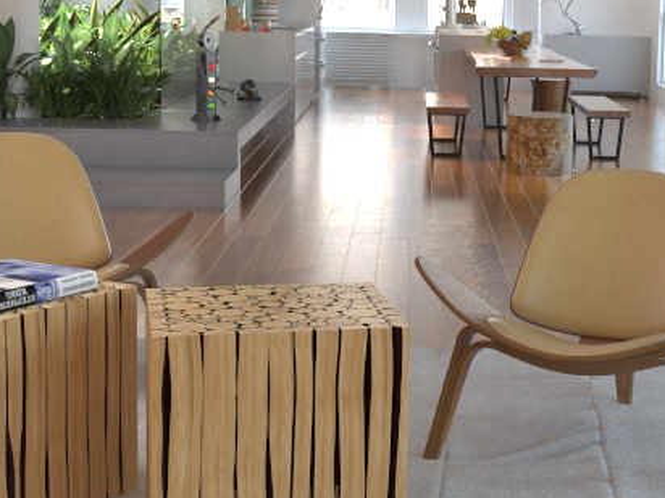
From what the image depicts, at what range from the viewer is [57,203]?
486cm

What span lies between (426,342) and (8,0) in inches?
199

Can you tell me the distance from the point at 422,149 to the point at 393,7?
7060 millimetres

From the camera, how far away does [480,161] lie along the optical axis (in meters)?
10.4

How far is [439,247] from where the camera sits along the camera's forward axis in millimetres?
6972

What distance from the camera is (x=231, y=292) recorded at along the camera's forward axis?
351cm

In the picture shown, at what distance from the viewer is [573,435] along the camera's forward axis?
397 centimetres

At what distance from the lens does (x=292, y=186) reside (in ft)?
29.6

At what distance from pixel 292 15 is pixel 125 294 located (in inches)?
471

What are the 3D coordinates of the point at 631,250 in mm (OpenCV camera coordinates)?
(861, 7, 4070)

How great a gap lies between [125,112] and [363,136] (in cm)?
318

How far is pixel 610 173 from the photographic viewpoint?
4.18 meters

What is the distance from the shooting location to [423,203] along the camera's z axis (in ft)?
27.4

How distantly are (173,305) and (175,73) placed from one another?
740 centimetres

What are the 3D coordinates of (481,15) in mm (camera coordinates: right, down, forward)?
(1862, -2938, 17788)

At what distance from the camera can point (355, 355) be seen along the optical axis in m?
3.15

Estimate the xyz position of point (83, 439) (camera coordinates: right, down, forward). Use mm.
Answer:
(-574, 442, 3494)

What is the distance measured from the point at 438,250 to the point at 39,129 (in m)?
2.93
